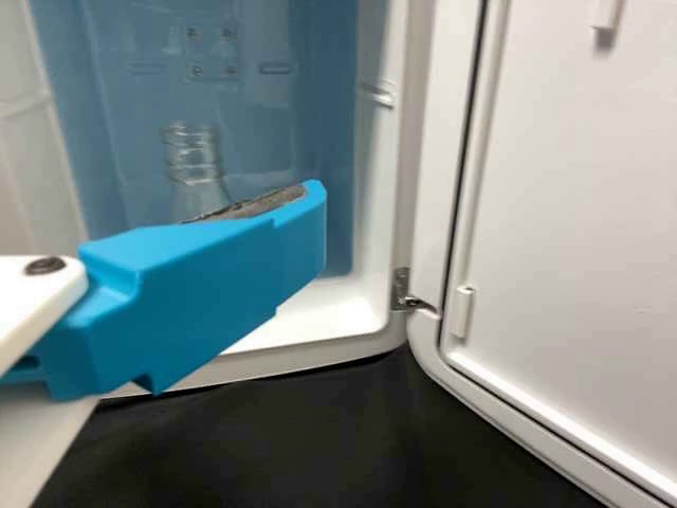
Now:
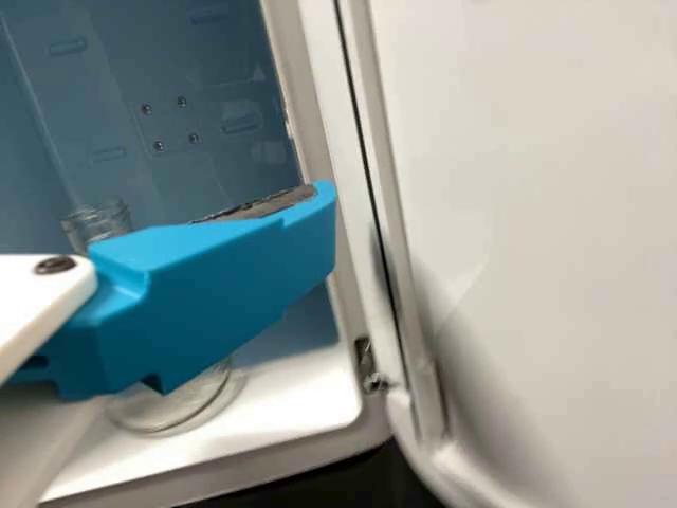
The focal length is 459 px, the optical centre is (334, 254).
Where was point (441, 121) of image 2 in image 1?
[544, 117]
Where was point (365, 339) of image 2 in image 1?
[406, 267]
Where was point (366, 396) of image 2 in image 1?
[393, 311]
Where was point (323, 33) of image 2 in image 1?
[453, 29]
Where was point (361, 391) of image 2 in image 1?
[390, 307]
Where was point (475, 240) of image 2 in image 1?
[545, 202]
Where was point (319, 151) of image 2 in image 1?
[413, 116]
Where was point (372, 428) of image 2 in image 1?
[390, 336]
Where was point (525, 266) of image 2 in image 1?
[581, 222]
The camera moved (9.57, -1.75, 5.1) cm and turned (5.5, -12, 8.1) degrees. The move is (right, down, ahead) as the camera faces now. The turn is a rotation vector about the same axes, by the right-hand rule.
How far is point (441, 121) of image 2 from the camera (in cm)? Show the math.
Same point in image 1: (544, 117)
Lens distortion: small
Without the rotation = (544, 117) rotated by (-5.5, 12, -8.1) degrees = (644, 112)
Parallax in x = 644 - 441 = 203 px
Pixels from centre = 644 - 334 = 310 px
Depth = (focal length * move right - pixels from centre * move ahead) / parallax = (459 * 9.57 - 310 * 5.1) / 203 = (4392.63 - 1581) / 203 = 2811.63 / 203 = 13.9 cm
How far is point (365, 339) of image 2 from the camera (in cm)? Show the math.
Same point in image 1: (406, 267)
Lens distortion: small
Without the rotation = (406, 267) rotated by (-5.5, 12, -8.1) degrees = (514, 295)
Parallax in x = 514 - 365 = 149 px
Pixels from centre = 514 - 334 = 180 px
Depth = (focal length * move right - pixels from centre * move ahead) / parallax = (459 * 9.57 - 180 * 5.1) / 149 = (4392.63 - 918) / 149 = 3474.63 / 149 = 23.3 cm
